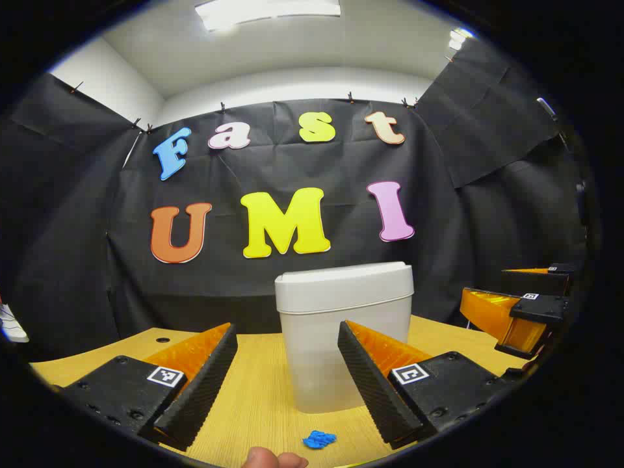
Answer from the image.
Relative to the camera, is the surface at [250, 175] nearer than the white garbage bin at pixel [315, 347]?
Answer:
no
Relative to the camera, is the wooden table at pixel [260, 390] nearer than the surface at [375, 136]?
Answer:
yes
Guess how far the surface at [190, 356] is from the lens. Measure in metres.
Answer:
0.082 metres
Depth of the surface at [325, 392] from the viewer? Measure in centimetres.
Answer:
20.7 centimetres
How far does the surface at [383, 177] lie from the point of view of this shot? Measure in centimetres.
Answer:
86.9 centimetres
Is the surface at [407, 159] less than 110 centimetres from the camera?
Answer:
yes
